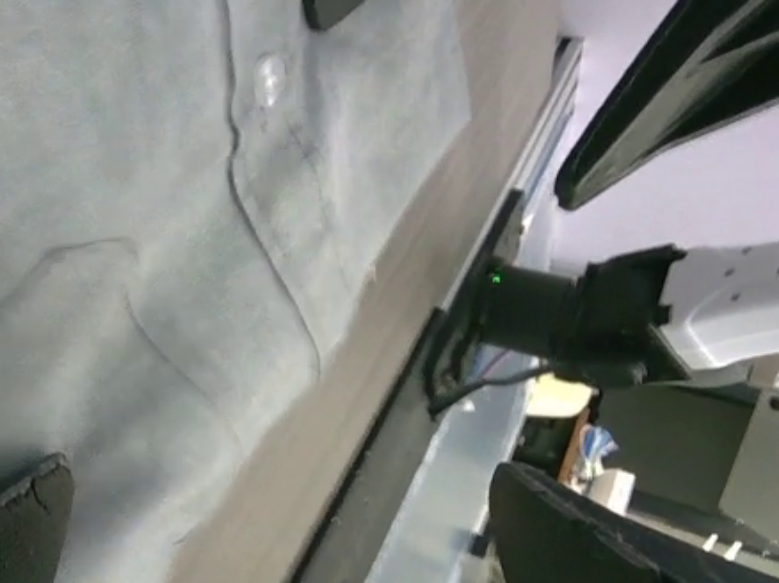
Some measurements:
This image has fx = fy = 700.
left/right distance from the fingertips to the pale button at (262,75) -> Left: 0.6 cm.
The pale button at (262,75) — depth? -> 18.6 cm.
